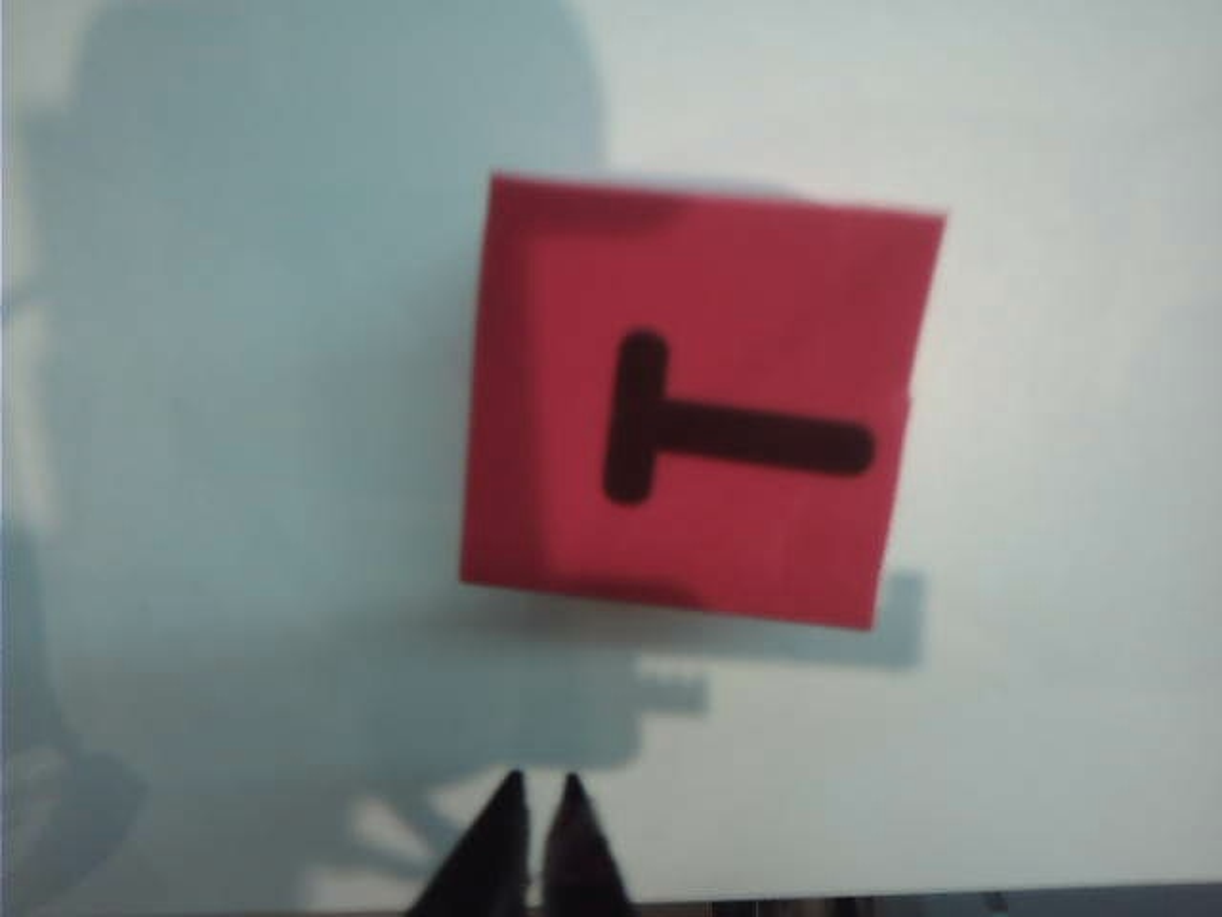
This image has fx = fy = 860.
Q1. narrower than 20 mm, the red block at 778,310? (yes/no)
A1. no

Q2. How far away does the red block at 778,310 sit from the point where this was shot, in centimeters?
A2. Estimated at 9.3 cm.

